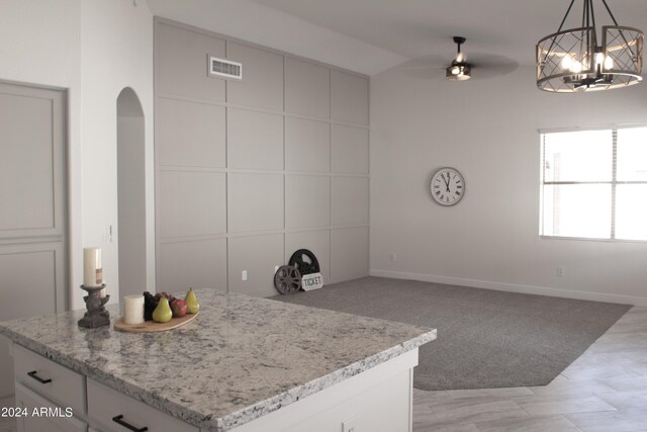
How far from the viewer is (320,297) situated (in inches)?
274

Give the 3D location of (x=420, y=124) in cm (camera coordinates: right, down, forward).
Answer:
(148, -139, 823)

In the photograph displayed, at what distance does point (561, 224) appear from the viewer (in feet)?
23.4

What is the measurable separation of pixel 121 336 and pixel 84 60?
2796mm

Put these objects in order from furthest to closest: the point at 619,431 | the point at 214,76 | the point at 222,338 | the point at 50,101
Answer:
the point at 214,76, the point at 50,101, the point at 619,431, the point at 222,338

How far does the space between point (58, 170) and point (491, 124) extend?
5.72 metres

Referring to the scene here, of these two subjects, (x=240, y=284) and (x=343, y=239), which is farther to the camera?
(x=343, y=239)

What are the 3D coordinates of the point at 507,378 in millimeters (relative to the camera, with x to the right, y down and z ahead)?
(1377, 1215, 4012)

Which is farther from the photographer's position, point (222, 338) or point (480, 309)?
point (480, 309)

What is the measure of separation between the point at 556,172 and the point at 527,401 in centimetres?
433

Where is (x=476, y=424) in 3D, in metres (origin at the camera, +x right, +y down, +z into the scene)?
(0.93, 1.26, 3.26)

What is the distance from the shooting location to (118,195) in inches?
221

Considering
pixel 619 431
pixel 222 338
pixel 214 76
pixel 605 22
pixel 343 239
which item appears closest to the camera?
pixel 222 338

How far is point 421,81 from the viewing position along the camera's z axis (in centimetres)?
816

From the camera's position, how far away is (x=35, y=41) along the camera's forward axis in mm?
3625

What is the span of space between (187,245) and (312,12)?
2.95m

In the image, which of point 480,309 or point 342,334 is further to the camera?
point 480,309

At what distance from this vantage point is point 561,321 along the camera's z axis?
5.79m

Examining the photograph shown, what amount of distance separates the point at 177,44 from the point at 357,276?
4440 mm

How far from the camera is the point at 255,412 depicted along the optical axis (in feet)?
4.24

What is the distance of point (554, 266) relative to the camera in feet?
23.4

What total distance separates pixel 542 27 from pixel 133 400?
5573 millimetres

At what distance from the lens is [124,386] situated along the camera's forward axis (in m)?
1.46
